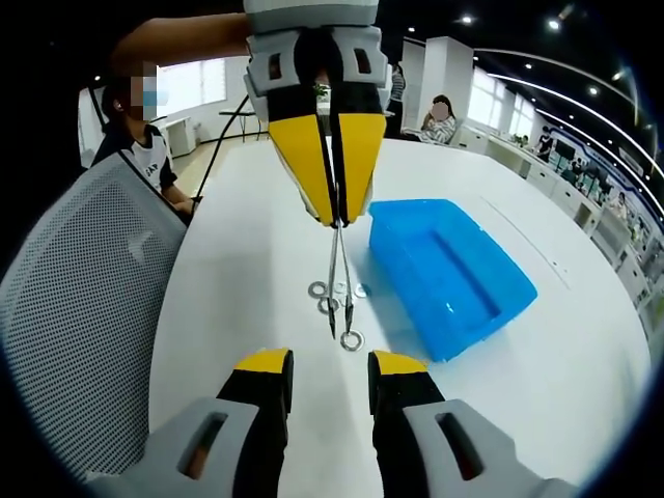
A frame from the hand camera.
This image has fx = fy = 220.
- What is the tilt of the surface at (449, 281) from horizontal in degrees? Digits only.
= 1
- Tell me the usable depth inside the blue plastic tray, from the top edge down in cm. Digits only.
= 5.0
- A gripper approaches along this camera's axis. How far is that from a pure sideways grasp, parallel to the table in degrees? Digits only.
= 41
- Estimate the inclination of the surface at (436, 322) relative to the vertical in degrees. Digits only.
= 3
